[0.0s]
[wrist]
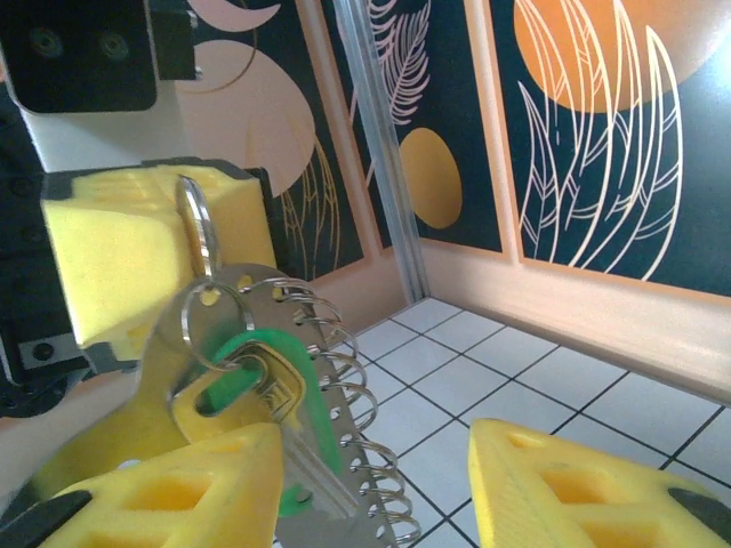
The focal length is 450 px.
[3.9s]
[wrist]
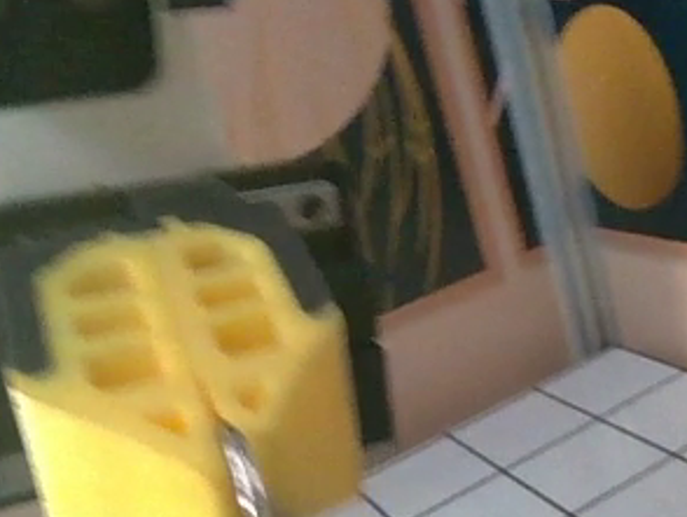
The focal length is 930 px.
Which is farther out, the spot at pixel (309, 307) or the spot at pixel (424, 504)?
Seen from the camera, of the spot at pixel (309, 307) and the spot at pixel (424, 504) the further one is the spot at pixel (424, 504).

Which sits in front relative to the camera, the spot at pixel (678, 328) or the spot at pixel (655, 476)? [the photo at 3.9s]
Of the spot at pixel (678, 328) and the spot at pixel (655, 476), nearest the camera position is the spot at pixel (655, 476).

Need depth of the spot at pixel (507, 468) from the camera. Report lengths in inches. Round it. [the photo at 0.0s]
The camera is separated from the spot at pixel (507, 468) by 3 inches.

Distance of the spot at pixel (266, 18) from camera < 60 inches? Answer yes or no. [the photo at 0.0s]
yes

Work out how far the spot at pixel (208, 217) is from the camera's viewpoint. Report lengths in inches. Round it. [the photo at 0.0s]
The distance from the camera to the spot at pixel (208, 217) is 4 inches.

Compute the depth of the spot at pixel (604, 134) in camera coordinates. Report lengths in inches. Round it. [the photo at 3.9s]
By my estimate, the spot at pixel (604, 134) is 33 inches from the camera.

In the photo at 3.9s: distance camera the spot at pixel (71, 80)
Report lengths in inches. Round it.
By my estimate, the spot at pixel (71, 80) is 7 inches from the camera.

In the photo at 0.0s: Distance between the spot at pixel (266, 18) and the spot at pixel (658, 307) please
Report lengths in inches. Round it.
The estimated distance from the spot at pixel (658, 307) to the spot at pixel (266, 18) is 27 inches.

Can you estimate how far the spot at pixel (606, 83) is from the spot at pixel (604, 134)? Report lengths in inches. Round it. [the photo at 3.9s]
The vector from the spot at pixel (604, 134) to the spot at pixel (606, 83) has a length of 2 inches.

